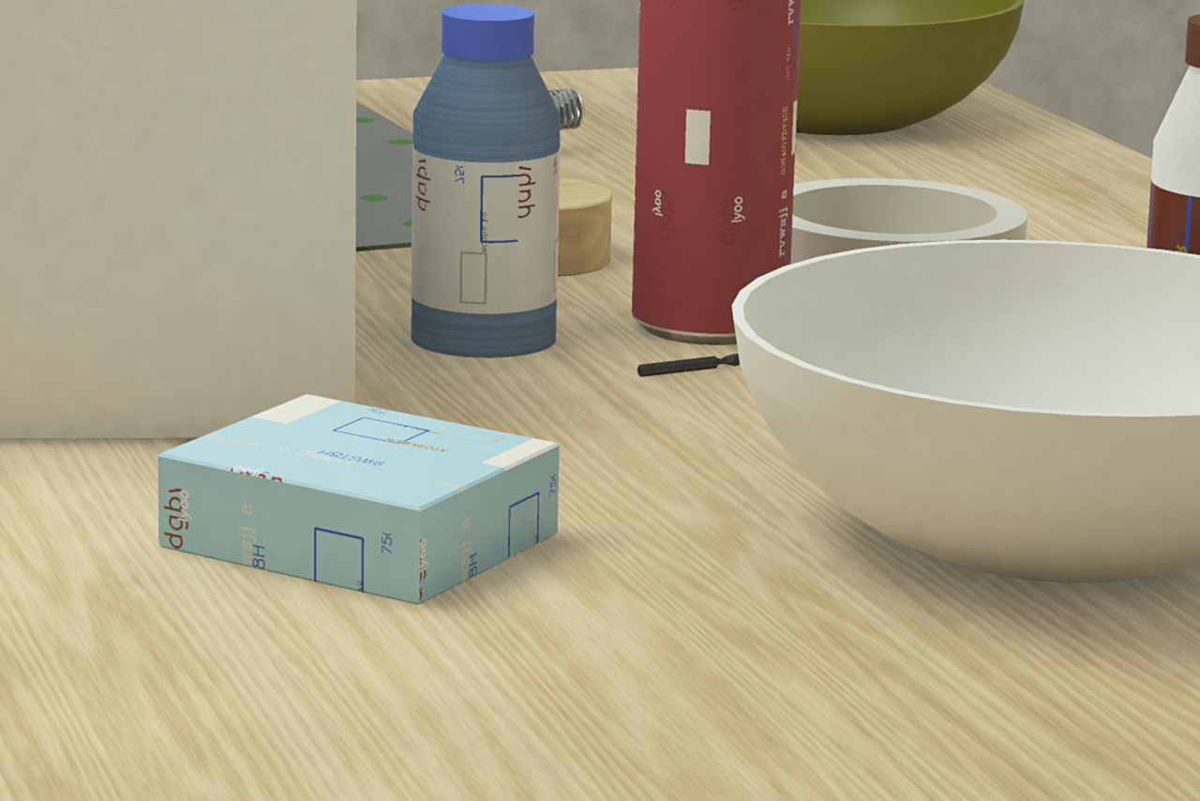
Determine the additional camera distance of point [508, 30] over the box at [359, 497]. Along the optical axis, point [508, 30] is offset behind the box at [359, 497] by 0.210 m.
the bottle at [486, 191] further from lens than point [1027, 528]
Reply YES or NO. YES
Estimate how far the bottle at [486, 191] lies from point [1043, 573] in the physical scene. The bottle at [486, 191] lies at a distance from point [1043, 573] of about 0.279 m.
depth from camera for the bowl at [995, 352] In camera coordinates, the bowl at [995, 352] has a depth of 1.089 m.
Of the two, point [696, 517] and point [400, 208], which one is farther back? Between point [696, 517] and point [400, 208], the greater distance from the camera belongs to point [400, 208].
